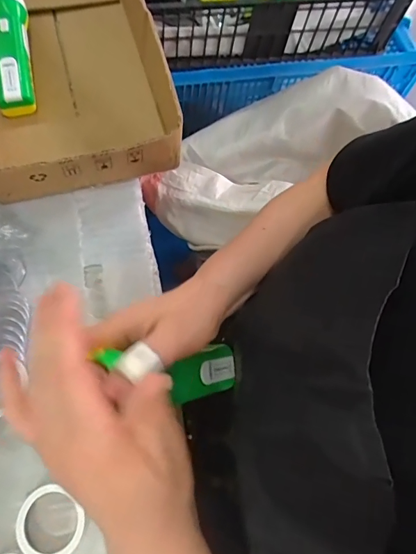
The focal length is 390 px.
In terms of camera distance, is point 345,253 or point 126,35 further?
point 126,35

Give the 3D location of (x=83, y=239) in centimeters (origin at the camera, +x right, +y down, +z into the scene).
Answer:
(-13.2, -4.0, 40.7)

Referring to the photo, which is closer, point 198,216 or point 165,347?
point 165,347

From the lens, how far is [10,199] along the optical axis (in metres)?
0.406

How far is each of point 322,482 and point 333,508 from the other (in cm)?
1.2

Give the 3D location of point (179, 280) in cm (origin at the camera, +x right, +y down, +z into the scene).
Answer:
(-9.1, 0.9, 120.0)

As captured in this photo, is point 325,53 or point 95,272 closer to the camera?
point 95,272

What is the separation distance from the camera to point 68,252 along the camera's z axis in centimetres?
40.3

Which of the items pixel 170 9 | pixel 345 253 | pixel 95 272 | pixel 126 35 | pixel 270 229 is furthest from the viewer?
pixel 170 9

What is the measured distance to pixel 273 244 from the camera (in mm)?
350

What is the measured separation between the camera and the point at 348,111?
2.381 ft

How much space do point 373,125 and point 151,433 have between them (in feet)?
2.330

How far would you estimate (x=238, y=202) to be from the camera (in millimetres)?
676

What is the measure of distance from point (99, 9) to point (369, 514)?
0.636 meters

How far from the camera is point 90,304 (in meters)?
0.383

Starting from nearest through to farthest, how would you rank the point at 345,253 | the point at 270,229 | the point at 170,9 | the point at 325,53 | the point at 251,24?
the point at 345,253 < the point at 270,229 < the point at 170,9 < the point at 251,24 < the point at 325,53

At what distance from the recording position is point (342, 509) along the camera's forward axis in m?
0.190

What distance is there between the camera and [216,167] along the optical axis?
803mm

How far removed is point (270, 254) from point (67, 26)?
0.446m

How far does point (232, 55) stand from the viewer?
2.654 feet

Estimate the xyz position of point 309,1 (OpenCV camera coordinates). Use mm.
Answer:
(183, -504, 712)

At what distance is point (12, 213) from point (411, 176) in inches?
14.60

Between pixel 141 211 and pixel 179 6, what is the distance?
0.475 metres
